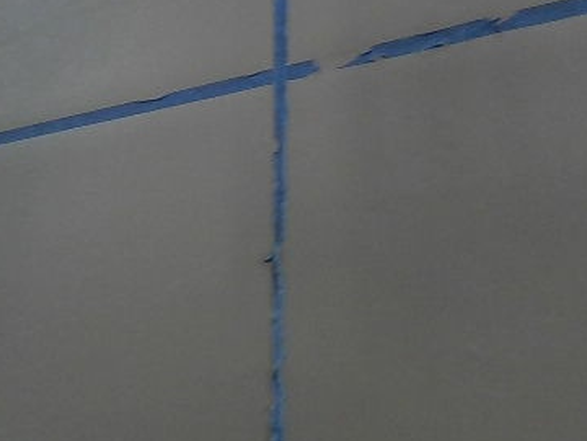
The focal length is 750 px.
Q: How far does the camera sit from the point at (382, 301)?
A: ~39.6 centimeters
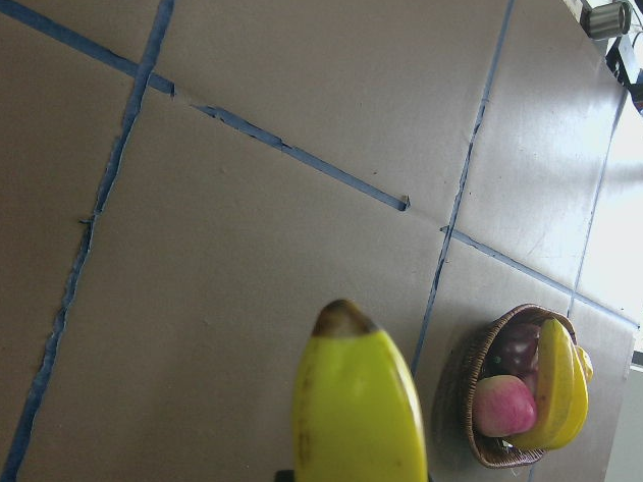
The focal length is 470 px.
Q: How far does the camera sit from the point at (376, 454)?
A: ~12.1 centimeters
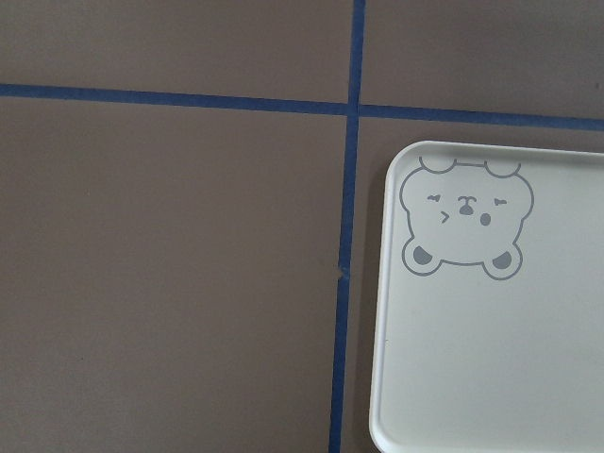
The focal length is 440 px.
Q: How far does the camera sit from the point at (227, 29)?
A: ~35.8 centimeters
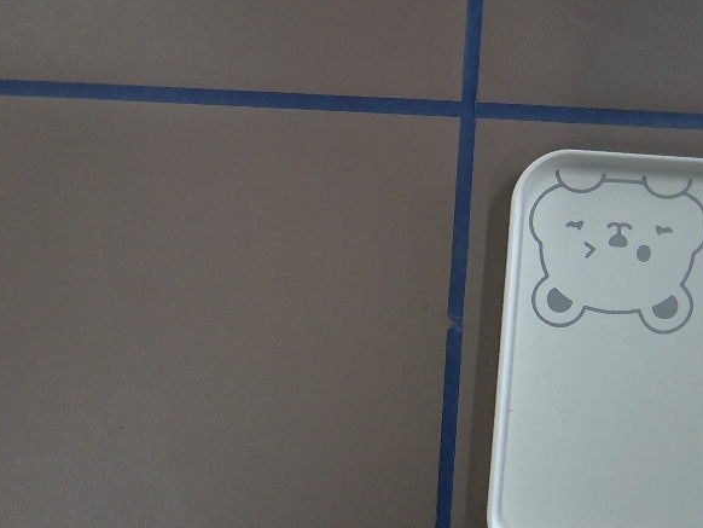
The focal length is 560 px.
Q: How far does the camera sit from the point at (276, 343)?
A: ~36.6 centimeters
